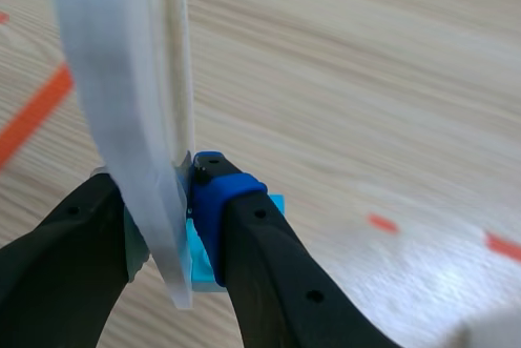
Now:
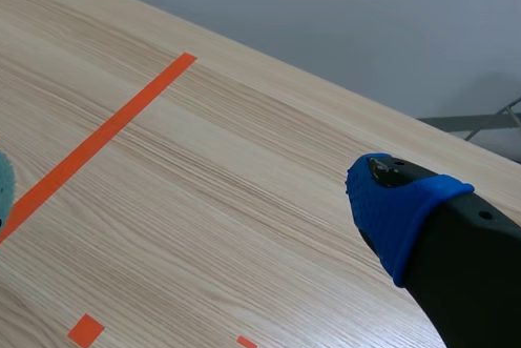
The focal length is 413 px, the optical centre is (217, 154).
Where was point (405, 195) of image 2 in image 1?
on the gripper
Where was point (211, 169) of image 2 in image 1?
[288, 23]
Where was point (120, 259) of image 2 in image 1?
[192, 136]
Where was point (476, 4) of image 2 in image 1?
out of view
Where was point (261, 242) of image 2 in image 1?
[372, 100]
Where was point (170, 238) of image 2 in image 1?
[253, 105]
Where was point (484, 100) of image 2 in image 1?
out of view
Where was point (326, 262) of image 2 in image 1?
[463, 116]
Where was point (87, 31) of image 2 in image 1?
out of view
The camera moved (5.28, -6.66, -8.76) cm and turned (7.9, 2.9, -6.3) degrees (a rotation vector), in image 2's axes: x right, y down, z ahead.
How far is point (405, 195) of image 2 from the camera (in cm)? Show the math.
Match in image 1: it moves with the camera, so can't triangulate
Depth ≈ 8.9 cm
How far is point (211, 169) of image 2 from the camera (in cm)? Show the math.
Match in image 1: (288, 23)
Lens distortion: small
Corrected for the turn = (288, 23) rotated by (-7.9, -2.9, 6.3) degrees = (275, 91)
Disparity in y = 91 − 169 = -78 px
Pixels from centre = 91 − 154 = -63 px
Depth = (focal length × move down − pixels from centre × move ahead) / disparity = (413 × (-6.66) − (-63) × (-8.76)) / (-78) = (-2750.58 − 551.88) / (-78) = -3302.46 / (-78) = 42.3 cm
